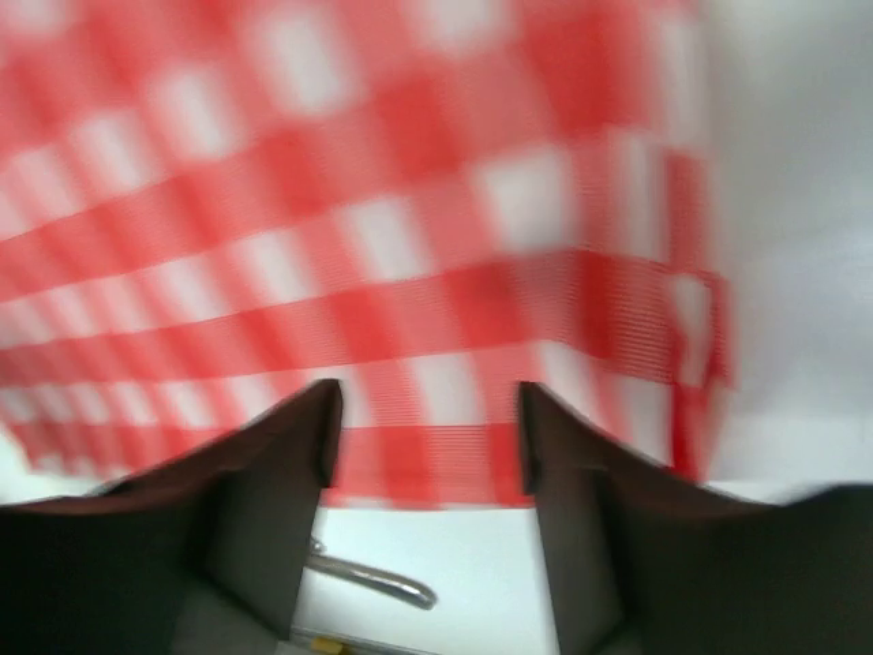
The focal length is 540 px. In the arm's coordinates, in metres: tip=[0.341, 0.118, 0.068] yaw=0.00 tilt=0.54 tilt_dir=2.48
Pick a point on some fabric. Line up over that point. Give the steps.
Fabric: pixel (428, 204)
Going straight down, the gripper lands at: (492, 312)
Error right in the picture ≈ -0.024 m
Error up in the picture ≈ 0.035 m
Picture right, in the arm's axes = (cos(yaw), sin(yaw)) = (cos(0.00), sin(0.00)) = (1.000, 0.000)
Picture up, in the arm's axes = (-sin(yaw), cos(yaw)) = (0.000, 1.000)
Move = error right × picture right + error up × picture up = -0.024 × (1.000, 0.000) + 0.035 × (0.000, 1.000) = (-0.024, 0.035) m
New position = tip + move = (0.341, 0.118) + (-0.024, 0.035) = (0.317, 0.153) m
Length of the move = √((-0.024)² + 0.035²) = 0.042 m
Lined up already (within 0.02 m)? 0.042 ≥ 0.02, so no
